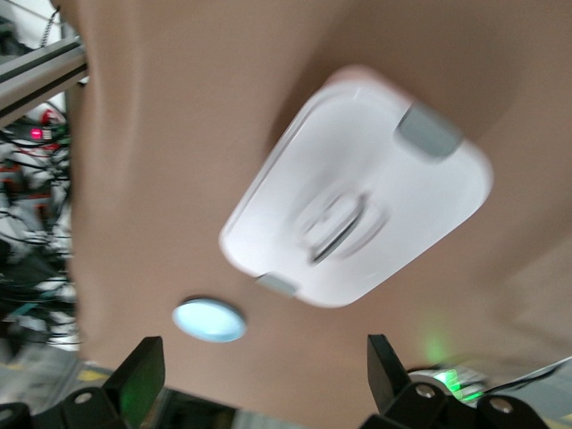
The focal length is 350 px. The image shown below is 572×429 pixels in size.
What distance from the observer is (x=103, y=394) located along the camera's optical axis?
0.108 m

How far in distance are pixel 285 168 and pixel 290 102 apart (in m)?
0.153

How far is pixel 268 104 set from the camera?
0.512 m

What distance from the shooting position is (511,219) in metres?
0.587

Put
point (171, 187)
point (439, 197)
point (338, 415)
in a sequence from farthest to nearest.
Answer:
point (338, 415), point (171, 187), point (439, 197)

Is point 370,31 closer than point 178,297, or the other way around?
point 370,31

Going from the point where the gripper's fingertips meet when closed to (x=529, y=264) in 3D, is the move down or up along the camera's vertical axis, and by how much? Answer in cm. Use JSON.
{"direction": "down", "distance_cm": 3.1}

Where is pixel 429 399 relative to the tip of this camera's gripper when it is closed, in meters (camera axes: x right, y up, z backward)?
(0.052, 0.007, 0.064)

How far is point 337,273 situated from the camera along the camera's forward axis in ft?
1.662

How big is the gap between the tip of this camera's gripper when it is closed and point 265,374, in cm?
105.3

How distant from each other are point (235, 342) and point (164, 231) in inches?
17.55

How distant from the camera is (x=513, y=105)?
46.5 centimetres

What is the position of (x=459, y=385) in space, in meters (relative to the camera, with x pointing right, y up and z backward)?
(0.484, -0.479, -0.966)

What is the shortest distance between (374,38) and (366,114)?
0.521 ft

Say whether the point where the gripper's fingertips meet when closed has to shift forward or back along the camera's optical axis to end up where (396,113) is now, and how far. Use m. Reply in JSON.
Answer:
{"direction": "forward", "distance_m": 0.176}

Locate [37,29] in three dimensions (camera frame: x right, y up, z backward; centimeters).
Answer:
(-35.8, 26.6, -49.1)

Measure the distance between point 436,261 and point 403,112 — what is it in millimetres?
423

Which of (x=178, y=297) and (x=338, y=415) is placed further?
(x=338, y=415)

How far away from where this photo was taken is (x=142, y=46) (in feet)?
1.574

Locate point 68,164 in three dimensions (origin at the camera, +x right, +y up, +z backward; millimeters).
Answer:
(-423, 100, -660)

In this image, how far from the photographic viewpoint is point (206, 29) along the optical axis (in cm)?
45.6

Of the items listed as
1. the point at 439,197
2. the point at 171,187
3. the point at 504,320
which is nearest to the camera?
the point at 439,197

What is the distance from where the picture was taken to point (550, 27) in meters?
0.403

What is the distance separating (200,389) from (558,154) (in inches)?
50.20

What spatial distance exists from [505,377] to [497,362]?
90mm

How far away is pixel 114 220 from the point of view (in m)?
0.727

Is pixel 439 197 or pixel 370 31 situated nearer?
pixel 439 197
